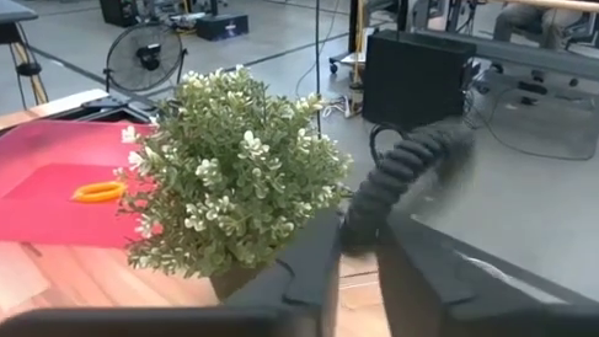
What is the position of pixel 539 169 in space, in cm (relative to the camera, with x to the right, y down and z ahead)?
(136.9, 0.4, 219.4)

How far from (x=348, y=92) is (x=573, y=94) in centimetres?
161.1

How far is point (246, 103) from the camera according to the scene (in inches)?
10.90

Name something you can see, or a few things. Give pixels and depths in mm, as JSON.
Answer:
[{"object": "coil", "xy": [360, 223], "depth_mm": 98}, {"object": "black spring keychain", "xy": [405, 174], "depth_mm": 96}]

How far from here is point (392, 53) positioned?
2.30 m

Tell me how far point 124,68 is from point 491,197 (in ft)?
8.08

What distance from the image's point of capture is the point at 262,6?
5.86m

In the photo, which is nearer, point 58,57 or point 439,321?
point 439,321

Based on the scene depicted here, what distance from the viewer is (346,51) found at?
3.96 m

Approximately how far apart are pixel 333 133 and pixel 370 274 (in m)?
2.17

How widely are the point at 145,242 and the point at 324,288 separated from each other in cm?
26.6

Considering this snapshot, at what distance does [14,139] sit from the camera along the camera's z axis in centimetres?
56.7

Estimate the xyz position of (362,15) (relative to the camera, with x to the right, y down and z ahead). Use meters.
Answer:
(0.555, -1.346, 3.446)

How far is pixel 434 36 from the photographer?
2.36m

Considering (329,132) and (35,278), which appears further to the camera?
(329,132)

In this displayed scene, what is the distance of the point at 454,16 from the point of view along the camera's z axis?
2.85 meters

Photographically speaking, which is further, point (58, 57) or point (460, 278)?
point (58, 57)

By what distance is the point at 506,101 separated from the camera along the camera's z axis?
2965mm
